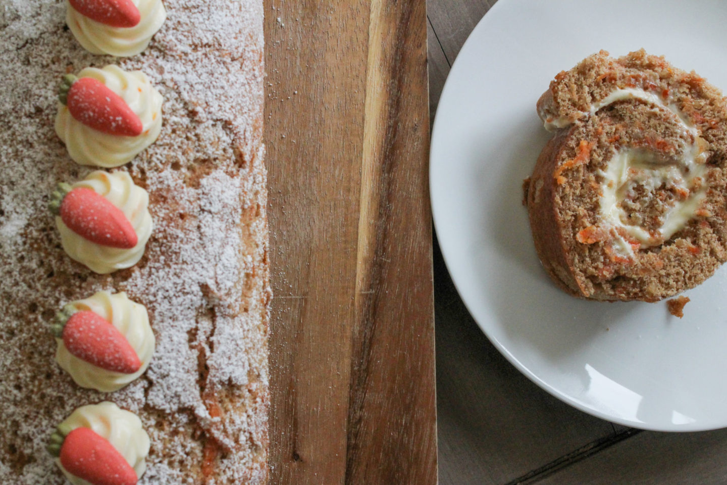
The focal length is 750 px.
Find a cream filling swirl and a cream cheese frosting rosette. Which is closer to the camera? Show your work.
Cream filling swirl: at (652, 177), depth ≈ 27.2 cm
Cream cheese frosting rosette: at (93, 107), depth ≈ 21.8 cm
Depths: 21.8 < 27.2
Closer: cream cheese frosting rosette
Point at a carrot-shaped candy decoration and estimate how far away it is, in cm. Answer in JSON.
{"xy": [92, 216], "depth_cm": 21.5}
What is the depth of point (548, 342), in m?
0.29
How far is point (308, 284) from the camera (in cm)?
27.9
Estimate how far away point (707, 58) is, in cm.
30.2
